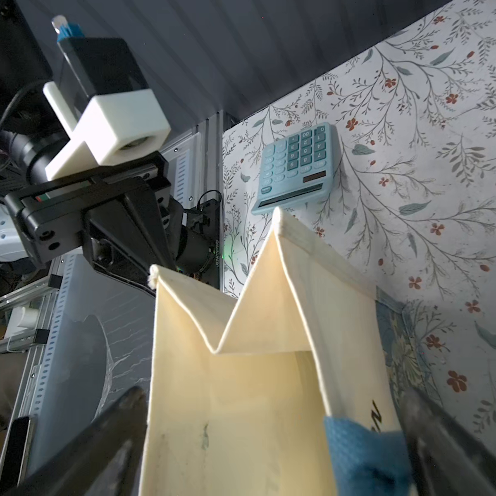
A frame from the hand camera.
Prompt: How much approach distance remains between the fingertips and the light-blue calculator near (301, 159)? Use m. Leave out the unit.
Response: 0.362

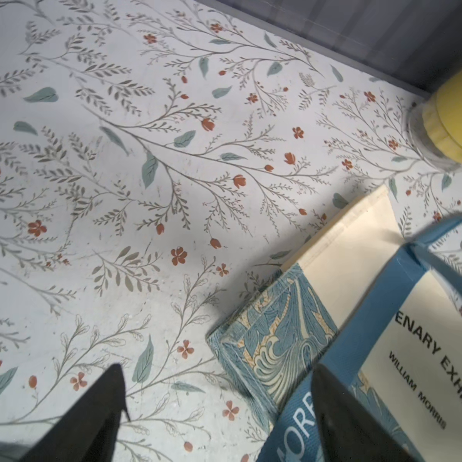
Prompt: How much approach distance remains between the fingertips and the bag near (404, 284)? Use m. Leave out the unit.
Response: 0.168

